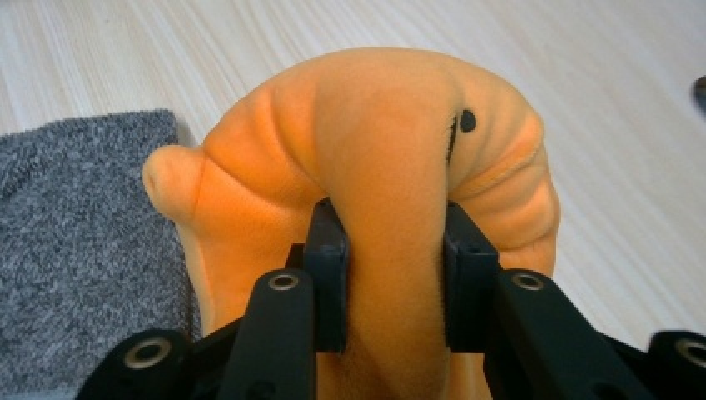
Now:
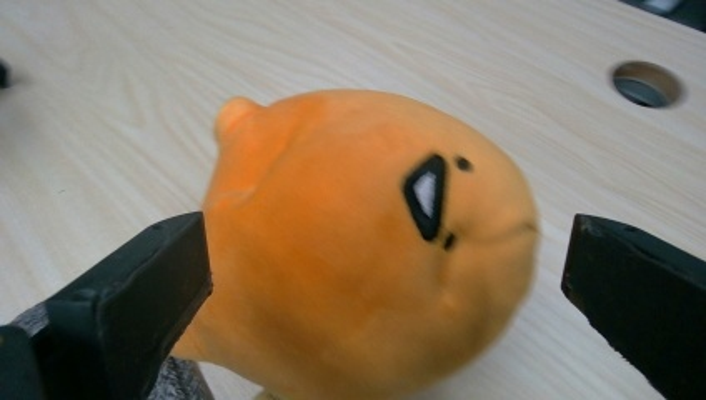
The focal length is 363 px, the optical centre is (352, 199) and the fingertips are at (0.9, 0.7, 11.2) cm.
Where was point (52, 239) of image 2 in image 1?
[88, 65]
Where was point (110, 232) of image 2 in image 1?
[147, 77]
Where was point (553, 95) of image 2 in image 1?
[628, 86]
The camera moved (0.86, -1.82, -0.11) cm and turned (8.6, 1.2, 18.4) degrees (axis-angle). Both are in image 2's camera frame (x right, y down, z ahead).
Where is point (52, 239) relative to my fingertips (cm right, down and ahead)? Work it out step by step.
In image 1: (88, 65)
Lens distortion: small
Corrected for the turn = (88, 65) rotated by (-8.6, -1.2, -18.4) degrees = (63, 210)
Shift in y = 210 - 239 = -29 px
Pixels from centre = 210 - 199 = 11 px
Depth = (focal length * move down - pixels from centre * move ahead) / shift = (363 * (-1.82) - 11 * (-0.11)) / (-29) = (-660.66 - (-1.21)) / (-29) = -659.45 / (-29) = 22.7 cm
Right of the camera ~ -18.9 cm
Down from the camera ~ 2.5 cm
Offset = (right, down, depth) - fingertips = (-18.9, 2.5, 22.7) - (0.9, 0.7, 11.2) = (-19.8, 1.8, 11.5) cm
If I closed now, would that point be between the fingertips? no
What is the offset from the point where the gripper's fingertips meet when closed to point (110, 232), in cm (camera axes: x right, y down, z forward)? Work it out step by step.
In image 1: (147, 77)
Lens distortion: small
Corrected for the turn = (147, 77) rotated by (-8.6, -1.2, -18.4) degrees = (123, 203)
Shift in y = 203 - 232 = -29 px
Pixels from centre = 203 - 199 = 4 px
Depth = (focal length * move down - pixels from centre * move ahead) / shift = (363 * (-1.82) - 4 * (-0.11)) / (-29) = (-660.66 - (-0.44)) / (-29) = -660.22 / (-29) = 22.8 cm
Right of the camera = (x - centre x) * depth / focal length = (110 - 352) * 22.8 / 363 = -15.2 cm
Down from the camera = (y - centre y) * depth / focal length = (232 - 199) * 22.8 / 363 = 2.1 cm
Offset = (right, down, depth) - fingertips = (-15.2, 2.1, 22.8) - (0.9, 0.7, 11.2) = (-16.1, 1.4, 11.6) cm
If I closed now, would that point be between the fingertips? no
